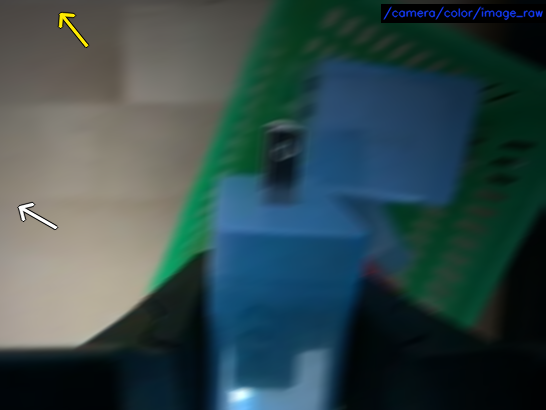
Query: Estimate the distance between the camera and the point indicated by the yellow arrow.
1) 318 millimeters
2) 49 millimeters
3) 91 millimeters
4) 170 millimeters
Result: 4) 170 millimeters
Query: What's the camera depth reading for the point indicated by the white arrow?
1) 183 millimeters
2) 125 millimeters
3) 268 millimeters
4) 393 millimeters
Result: 1) 183 millimeters
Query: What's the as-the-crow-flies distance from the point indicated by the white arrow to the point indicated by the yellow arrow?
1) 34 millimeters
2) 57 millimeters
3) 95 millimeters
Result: 3) 95 millimeters
